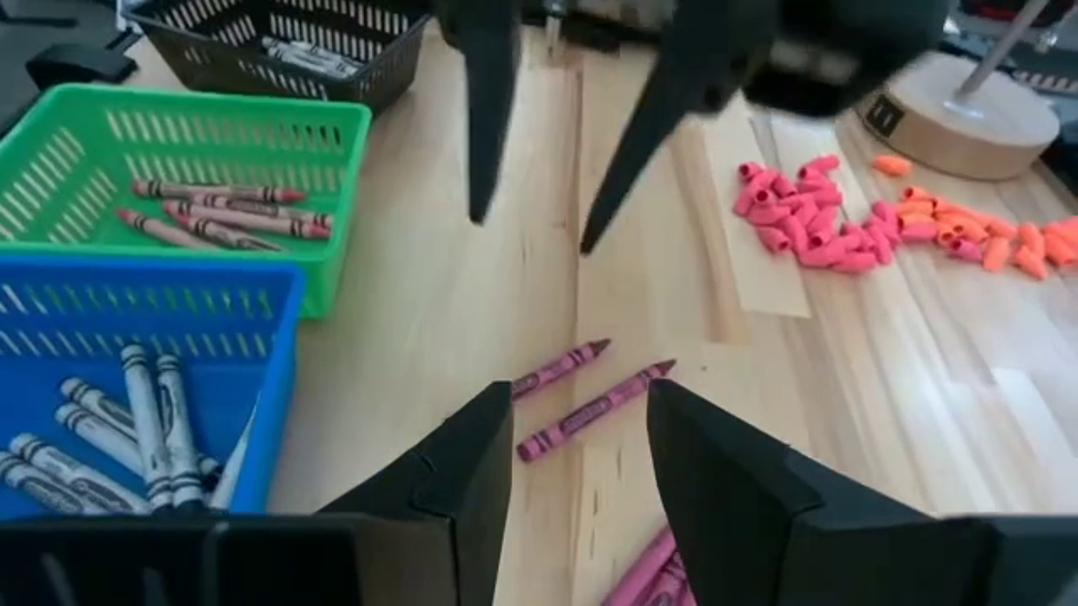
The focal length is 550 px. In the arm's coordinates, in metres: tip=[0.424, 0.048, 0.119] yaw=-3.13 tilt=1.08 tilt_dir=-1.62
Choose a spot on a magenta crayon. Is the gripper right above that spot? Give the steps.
Magenta crayon: at (548, 438)
Where the gripper would land: (524, 577)
Offset right in the image ≈ 0.009 m
Offset up in the image ≈ 0.057 m
Image right, in the arm's axes = (cos(yaw), sin(yaw)) = (cos(-3.13), sin(-3.13)) = (-1.000, -0.012)
Image up, in the arm's axes = (-sin(yaw), cos(yaw)) = (0.012, -1.000)
Move = offset right × image right + offset up × image up = 0.009 × (-1.000, -0.012) + 0.057 × (0.012, -1.000) = (-0.008, -0.057) m
Target = tip + move = (0.424, 0.048) + (-0.008, -0.057) = (0.416, -0.009) m
Distance to move = √((-0.008)² + (-0.057)²) = 0.058 m
Lined up (within 0.02 m)? 0.058 ≥ 0.02, so no
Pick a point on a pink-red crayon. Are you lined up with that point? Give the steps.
Pink-red crayon: at (578, 356)
Where the gripper would land: (524, 577)
Offset right in the image ≈ 0.024 m
Offset up in the image ≈ 0.102 m
Image right, in the arm's axes = (cos(yaw), sin(yaw)) = (cos(-3.13), sin(-3.13)) = (-1.000, -0.012)
Image up, in the arm's axes = (-sin(yaw), cos(yaw)) = (0.012, -1.000)
Move = offset right × image right + offset up × image up = 0.024 × (-1.000, -0.012) + 0.102 × (0.012, -1.000) = (-0.023, -0.102) m
Target = tip + move = (0.424, 0.048) + (-0.023, -0.102) = (0.401, -0.054) m
Distance to move = √((-0.023)² + (-0.102)²) = 0.105 m
Lined up (within 0.02 m)? 0.105 ≥ 0.02, so no
